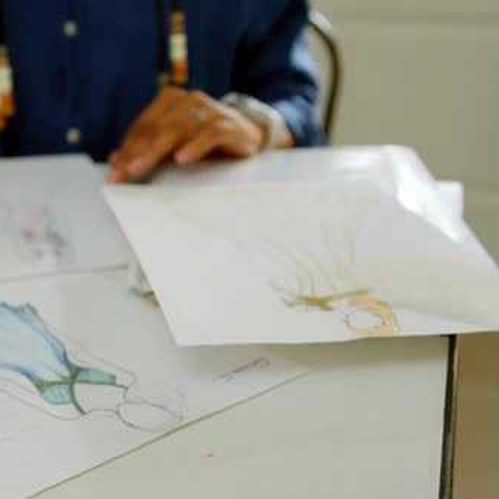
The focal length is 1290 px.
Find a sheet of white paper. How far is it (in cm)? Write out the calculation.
Location: (341, 167)
Endpoints: (161, 173), (456, 209)
Apparent span = √((456 - 161)² + (209 - 173)²) = 297 px
Real span ≈ 27.0 cm
Depth = focal length × real span / apparent span = 1290 × 27.0 / 297 = 117.3 cm
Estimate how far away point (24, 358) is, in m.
0.89
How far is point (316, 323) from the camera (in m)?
0.90
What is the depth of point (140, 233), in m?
1.02
